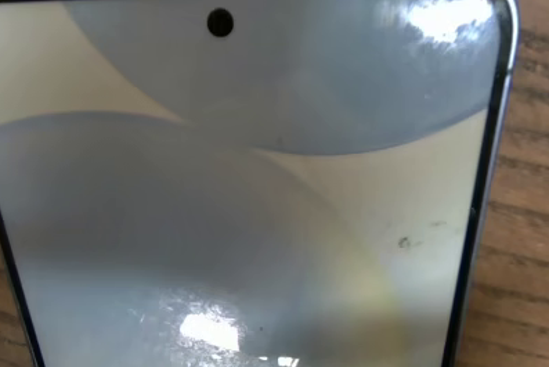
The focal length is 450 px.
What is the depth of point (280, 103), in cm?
6.2
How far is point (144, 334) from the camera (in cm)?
7.9
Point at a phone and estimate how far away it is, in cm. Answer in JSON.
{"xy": [234, 146], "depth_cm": 6.5}
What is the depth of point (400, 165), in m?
0.066
